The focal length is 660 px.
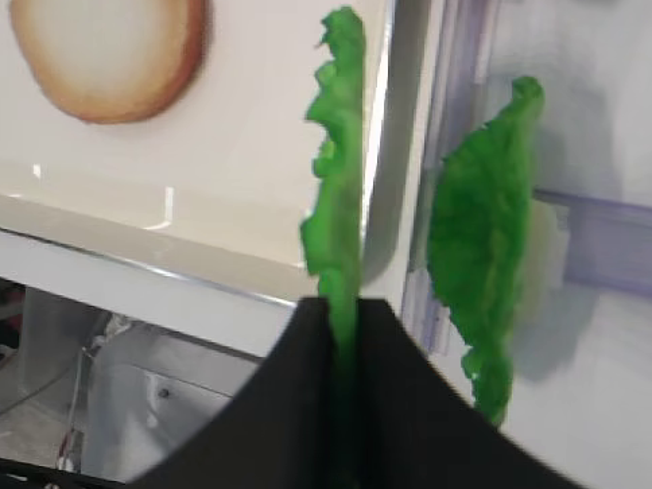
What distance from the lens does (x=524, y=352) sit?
26.8cm

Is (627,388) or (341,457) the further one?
(627,388)

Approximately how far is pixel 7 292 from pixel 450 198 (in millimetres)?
1358

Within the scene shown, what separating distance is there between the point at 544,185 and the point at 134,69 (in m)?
0.182

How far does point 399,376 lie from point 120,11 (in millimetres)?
251

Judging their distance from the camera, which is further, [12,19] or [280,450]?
[12,19]

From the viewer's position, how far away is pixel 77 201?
1.107 feet

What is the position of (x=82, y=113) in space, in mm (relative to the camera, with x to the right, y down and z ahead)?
(-111, -60, 303)

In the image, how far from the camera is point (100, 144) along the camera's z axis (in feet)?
1.063

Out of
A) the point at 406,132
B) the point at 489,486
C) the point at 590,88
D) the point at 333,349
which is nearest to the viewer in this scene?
the point at 489,486

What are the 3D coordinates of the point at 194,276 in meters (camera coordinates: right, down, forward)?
(-0.057, 0.014, 0.289)

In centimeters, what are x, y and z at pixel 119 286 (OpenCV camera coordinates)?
(-10.4, 2.1, 33.8)

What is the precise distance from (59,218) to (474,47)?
0.217 meters

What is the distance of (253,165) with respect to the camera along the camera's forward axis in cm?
29.4

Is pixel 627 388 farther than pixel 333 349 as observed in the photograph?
Yes

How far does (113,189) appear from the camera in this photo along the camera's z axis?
32.6 cm

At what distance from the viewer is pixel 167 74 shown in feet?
0.936

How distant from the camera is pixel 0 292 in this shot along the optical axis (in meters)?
1.365

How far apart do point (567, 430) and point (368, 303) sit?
0.187 metres

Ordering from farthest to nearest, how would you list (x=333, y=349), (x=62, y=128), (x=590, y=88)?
(x=62, y=128), (x=590, y=88), (x=333, y=349)

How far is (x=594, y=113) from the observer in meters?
0.240

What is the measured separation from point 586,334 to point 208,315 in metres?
0.171

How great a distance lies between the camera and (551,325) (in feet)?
0.858
